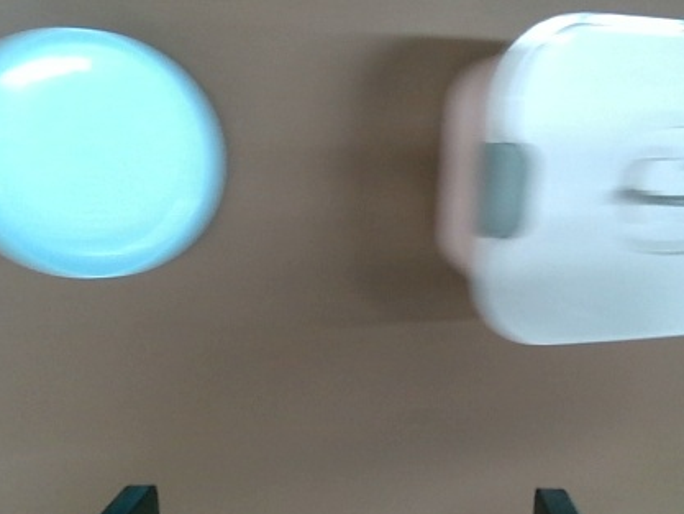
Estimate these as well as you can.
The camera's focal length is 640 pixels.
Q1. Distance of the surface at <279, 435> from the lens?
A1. about 610 mm

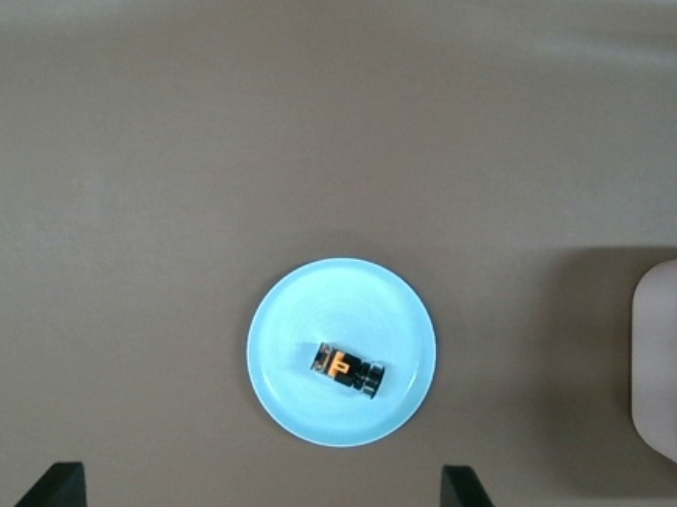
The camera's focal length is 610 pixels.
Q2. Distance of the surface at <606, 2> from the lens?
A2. about 645 mm

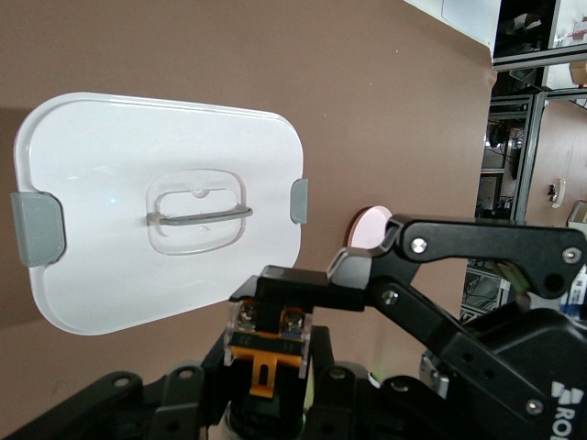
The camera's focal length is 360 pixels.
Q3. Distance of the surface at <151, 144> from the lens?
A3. about 359 mm

